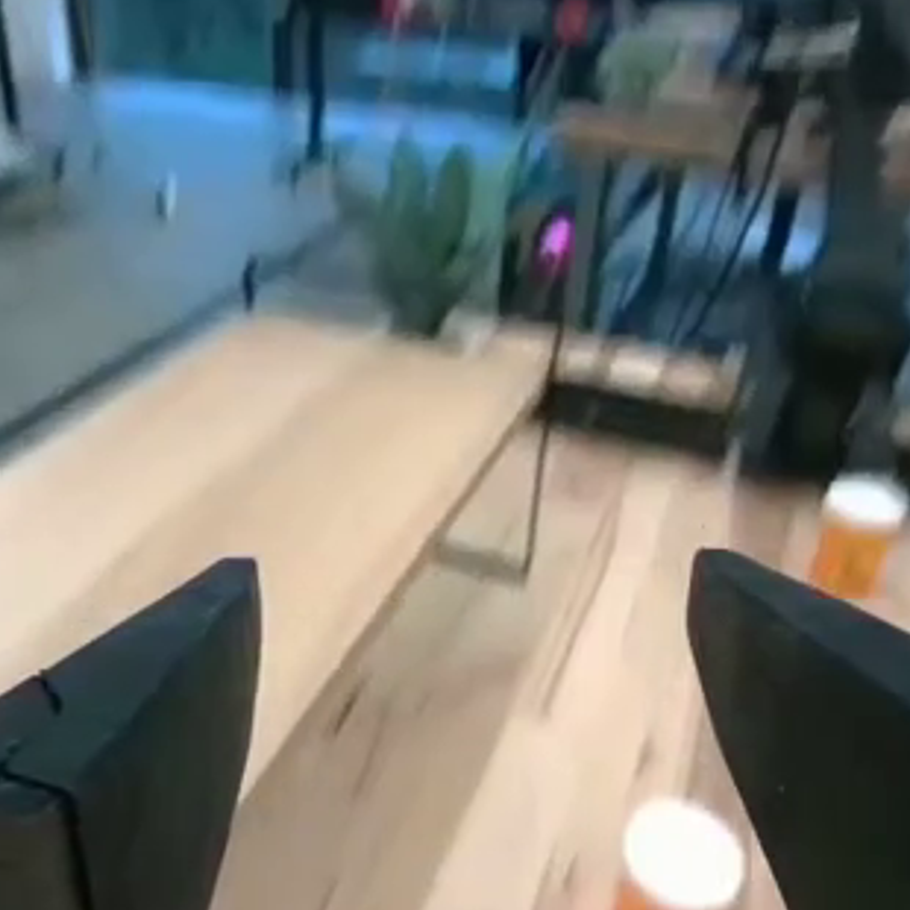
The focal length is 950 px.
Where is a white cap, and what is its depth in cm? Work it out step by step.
Position in the image: (685, 858)
Opposite edges: (626, 857), (744, 857)
Apparent size = 744 - 626 = 118 px
Physical size ~ 4.5 cm
Distance from the camera = focal length * physical size / apparent size = 950 * 4.5 / 118 = 36.2 cm
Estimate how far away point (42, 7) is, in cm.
455.1
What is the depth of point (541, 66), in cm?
405.7
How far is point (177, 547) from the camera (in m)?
0.384
